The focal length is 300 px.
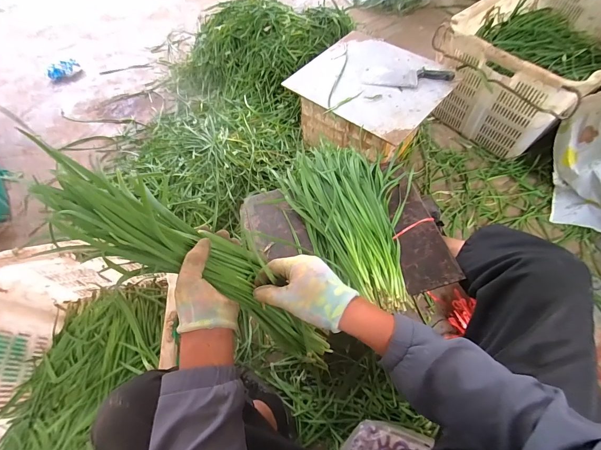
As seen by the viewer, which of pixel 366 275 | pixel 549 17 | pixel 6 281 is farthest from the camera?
pixel 549 17

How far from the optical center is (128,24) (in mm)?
1918

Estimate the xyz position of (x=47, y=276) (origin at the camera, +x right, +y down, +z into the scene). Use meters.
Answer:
(-0.638, 0.132, 0.777)

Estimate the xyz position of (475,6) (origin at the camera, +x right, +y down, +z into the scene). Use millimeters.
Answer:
(584, -725, 995)

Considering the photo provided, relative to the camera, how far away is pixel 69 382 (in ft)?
2.343

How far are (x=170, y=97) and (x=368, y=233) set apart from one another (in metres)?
1.322

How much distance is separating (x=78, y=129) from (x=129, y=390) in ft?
5.082

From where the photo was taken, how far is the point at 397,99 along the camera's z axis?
93.1cm

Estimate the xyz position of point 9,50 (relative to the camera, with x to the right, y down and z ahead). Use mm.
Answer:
(-1804, -1085, 1943)

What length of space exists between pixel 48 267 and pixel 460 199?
4.089 ft

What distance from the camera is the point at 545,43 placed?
1058mm

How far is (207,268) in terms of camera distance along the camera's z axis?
39.9 cm

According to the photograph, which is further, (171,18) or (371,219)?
(171,18)

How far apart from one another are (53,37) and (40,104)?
727 millimetres

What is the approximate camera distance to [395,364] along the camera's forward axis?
33.3 centimetres

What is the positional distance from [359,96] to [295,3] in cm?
129.1

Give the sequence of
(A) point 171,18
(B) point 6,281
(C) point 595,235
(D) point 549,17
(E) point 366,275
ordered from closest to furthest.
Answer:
(E) point 366,275
(B) point 6,281
(C) point 595,235
(D) point 549,17
(A) point 171,18

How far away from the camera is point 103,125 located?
4.819 ft

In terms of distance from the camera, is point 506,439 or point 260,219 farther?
point 260,219

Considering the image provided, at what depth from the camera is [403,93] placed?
0.939 m

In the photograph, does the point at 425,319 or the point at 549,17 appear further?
the point at 549,17

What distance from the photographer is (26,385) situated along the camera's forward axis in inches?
29.25

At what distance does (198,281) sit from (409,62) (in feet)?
3.255
